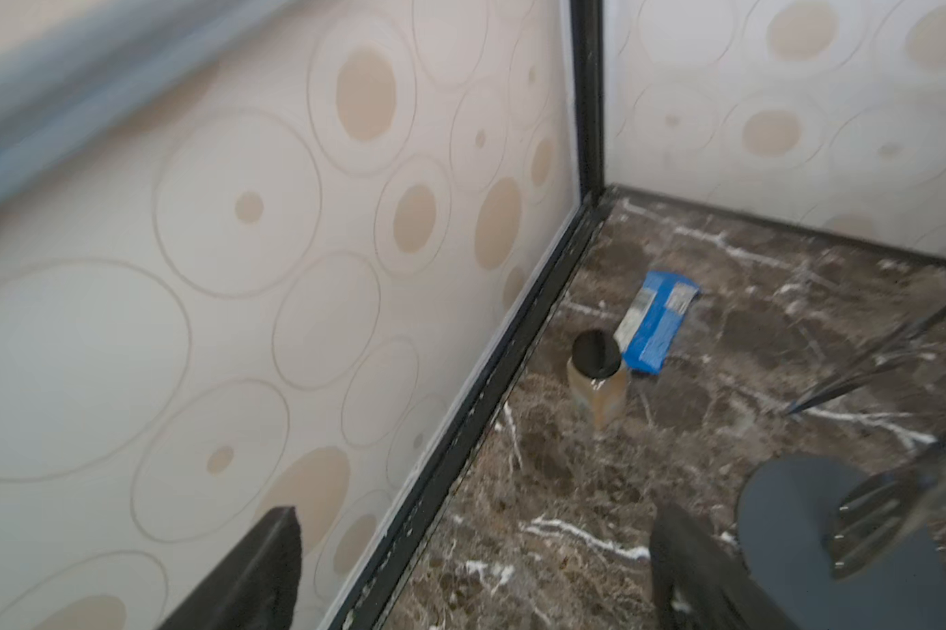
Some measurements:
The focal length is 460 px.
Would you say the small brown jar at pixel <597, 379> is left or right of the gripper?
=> Right.
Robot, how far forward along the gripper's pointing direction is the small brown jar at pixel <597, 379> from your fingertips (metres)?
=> 0.255 metres.
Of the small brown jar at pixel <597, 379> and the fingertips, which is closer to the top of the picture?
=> The small brown jar at pixel <597, 379>.
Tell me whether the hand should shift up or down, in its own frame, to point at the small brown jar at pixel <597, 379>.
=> Down.
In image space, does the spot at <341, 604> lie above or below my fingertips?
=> Below.
